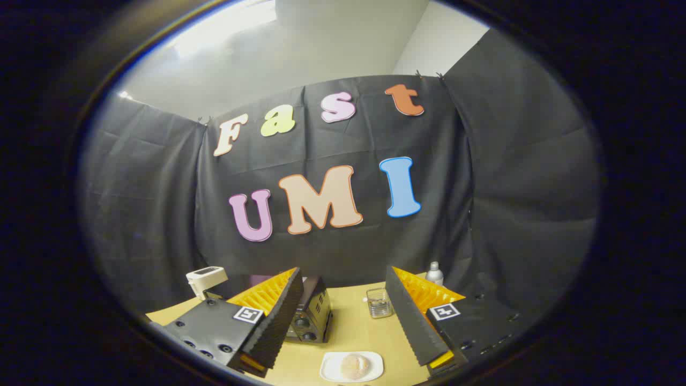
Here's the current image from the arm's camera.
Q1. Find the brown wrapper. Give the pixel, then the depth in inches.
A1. Not in frame

